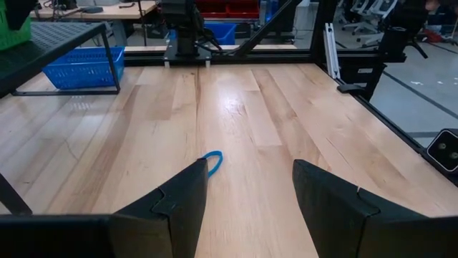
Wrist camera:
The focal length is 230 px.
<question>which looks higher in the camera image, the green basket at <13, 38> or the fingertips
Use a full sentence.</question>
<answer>In the camera image, the green basket at <13, 38> appears higher than the fingertips.</answer>
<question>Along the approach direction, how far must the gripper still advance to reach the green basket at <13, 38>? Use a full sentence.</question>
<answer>Ignoring sideways offset, the green basket at <13, 38> is ahead of the fingertips along the approach axis by 20.6 cm.</answer>
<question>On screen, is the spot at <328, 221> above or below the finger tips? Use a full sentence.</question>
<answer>The spot at <328, 221> appears below the finger tips in the picture.</answer>
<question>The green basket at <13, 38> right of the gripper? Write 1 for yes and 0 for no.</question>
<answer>0</answer>
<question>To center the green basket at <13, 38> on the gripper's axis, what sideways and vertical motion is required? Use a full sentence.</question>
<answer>Aligning the claw with the green basket at <13, 38> in the gripper's frame takes 27.7 cm left and 6.6 cm up.</answer>
